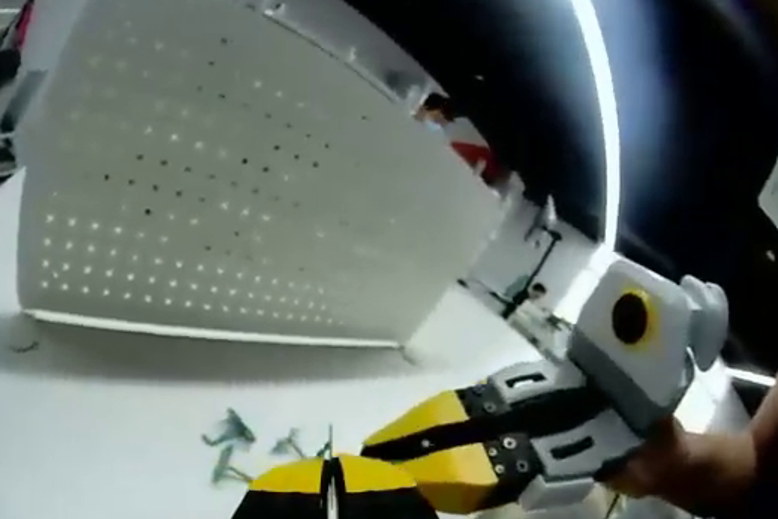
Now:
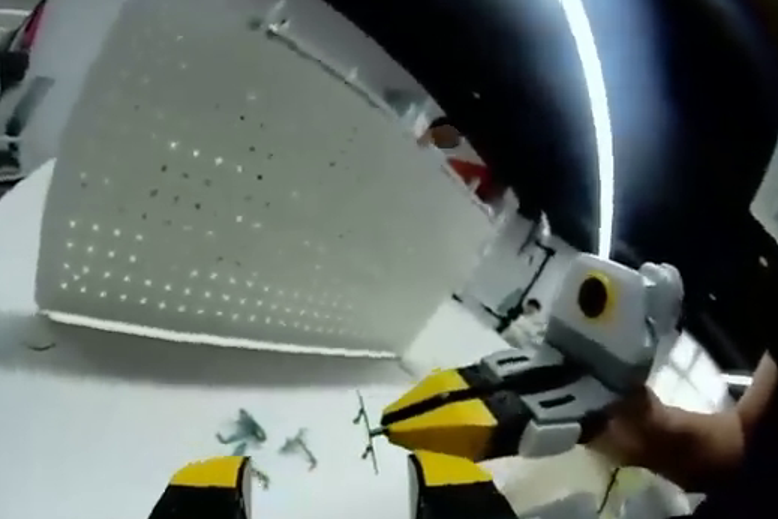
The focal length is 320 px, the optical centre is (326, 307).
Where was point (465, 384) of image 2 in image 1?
[464, 415]
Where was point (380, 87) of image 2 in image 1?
[379, 69]
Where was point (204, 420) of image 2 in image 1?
[191, 420]
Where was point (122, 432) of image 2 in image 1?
[106, 436]
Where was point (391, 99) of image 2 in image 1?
[392, 81]
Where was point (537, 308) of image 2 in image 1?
[542, 292]
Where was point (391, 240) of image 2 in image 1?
[393, 227]
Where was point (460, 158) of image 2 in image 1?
[464, 140]
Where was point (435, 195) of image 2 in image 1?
[439, 180]
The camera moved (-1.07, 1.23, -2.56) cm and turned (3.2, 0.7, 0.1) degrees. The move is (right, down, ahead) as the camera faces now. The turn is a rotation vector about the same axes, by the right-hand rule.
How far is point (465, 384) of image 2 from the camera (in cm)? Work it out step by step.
Same point in image 1: (464, 415)
Lens distortion: too large to triangulate
Depth ≈ 15.0 cm
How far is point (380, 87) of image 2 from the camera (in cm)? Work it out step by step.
Same point in image 1: (379, 69)
Lens distortion: too large to triangulate
Depth ≈ 277.3 cm
